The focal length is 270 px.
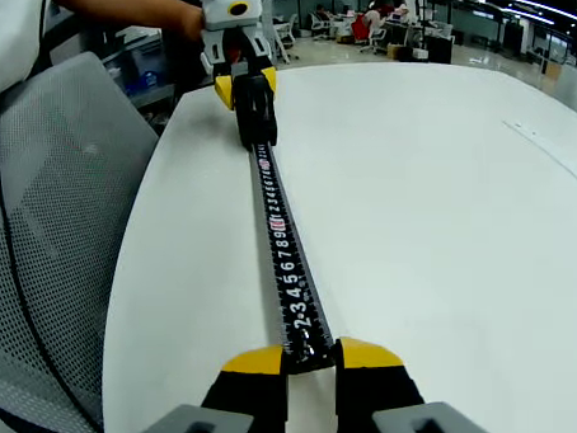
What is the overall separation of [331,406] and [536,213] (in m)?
0.259

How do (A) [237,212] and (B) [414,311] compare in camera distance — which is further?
(A) [237,212]

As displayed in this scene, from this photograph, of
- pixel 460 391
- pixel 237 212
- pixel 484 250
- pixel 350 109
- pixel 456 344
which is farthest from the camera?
pixel 350 109

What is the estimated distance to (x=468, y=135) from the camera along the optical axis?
1.000 ft

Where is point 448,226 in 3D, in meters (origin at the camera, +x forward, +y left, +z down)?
(0.193, -0.130, 0.008)

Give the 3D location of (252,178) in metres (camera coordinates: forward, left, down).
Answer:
(0.272, 0.037, -0.039)

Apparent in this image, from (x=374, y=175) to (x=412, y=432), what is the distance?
235 mm

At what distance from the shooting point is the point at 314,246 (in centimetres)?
19.7

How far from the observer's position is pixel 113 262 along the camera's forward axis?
9.04 inches

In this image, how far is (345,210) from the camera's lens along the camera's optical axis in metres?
0.221

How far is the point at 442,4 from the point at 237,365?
6.410 meters

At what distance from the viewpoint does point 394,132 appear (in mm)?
316

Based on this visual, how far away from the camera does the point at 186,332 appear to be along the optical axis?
0.515ft

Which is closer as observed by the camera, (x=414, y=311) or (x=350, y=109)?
(x=414, y=311)

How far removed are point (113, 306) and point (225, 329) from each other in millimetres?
103

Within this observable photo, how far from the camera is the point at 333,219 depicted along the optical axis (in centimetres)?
21.6

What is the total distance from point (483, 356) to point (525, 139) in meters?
0.385

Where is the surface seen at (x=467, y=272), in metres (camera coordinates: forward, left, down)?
(0.159, -0.127, 0.041)

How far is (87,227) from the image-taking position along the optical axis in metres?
0.211

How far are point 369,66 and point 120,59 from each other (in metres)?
1.182

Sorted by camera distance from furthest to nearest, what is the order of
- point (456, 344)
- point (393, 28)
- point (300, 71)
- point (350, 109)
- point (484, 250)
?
1. point (393, 28)
2. point (300, 71)
3. point (350, 109)
4. point (484, 250)
5. point (456, 344)

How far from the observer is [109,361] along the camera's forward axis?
140 mm

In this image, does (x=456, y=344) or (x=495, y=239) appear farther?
(x=495, y=239)
